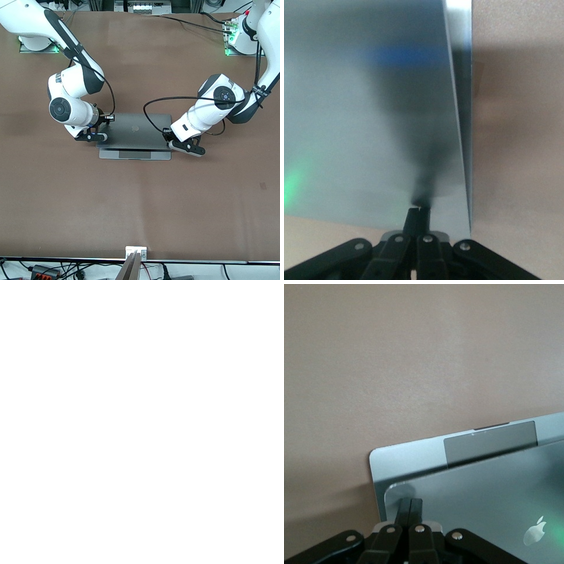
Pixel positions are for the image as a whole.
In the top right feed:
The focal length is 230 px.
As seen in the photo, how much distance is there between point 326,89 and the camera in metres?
0.110

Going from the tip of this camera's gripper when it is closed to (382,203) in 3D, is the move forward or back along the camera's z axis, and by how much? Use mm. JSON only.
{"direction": "forward", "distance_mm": 24}

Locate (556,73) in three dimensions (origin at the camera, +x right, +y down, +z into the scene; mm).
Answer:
(81, -41, 134)

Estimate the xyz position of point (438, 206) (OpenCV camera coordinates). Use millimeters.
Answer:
(12, 51, 172)

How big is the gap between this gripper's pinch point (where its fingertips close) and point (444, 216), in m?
0.027

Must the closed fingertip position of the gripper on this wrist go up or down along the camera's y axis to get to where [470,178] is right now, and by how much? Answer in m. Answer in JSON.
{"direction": "up", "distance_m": 0.030}

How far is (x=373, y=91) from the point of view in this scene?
106mm

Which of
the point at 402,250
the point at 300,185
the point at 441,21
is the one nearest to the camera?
the point at 441,21

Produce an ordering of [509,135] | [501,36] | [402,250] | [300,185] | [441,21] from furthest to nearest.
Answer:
1. [300,185]
2. [509,135]
3. [501,36]
4. [402,250]
5. [441,21]

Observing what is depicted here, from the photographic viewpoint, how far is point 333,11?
0.276ft

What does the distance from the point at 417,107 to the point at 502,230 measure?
149 millimetres

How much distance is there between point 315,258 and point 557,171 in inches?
6.28

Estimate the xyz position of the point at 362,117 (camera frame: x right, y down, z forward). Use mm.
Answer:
(-32, -12, 119)

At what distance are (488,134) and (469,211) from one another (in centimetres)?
6.7

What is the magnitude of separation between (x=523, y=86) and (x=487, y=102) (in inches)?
0.99

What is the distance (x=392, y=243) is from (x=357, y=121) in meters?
0.065

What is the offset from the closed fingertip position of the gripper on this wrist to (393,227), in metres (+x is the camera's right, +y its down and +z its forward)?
(-0.027, 0.026, 0.058)

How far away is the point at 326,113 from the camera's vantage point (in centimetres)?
12.2

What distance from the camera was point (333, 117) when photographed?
0.123 m

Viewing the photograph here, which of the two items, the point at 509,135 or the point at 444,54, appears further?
the point at 509,135

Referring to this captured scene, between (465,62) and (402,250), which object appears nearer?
(402,250)

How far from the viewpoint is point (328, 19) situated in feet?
0.282

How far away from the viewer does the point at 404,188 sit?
0.162 meters

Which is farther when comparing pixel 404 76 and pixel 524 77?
pixel 524 77

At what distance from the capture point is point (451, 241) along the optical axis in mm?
220

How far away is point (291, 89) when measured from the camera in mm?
114
